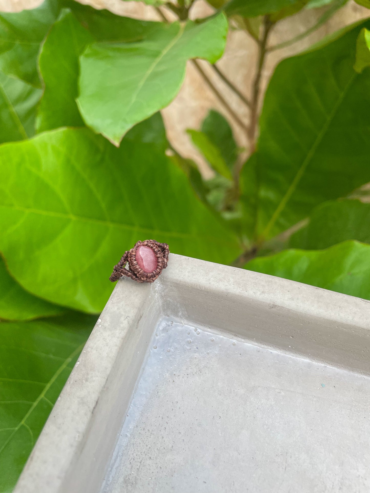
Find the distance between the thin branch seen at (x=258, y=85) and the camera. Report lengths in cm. 37.9
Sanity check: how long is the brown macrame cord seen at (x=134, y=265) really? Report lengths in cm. 2.5
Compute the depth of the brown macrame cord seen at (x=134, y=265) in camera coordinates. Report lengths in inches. 7.1
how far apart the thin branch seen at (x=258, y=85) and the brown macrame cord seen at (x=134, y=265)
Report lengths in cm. 24.9
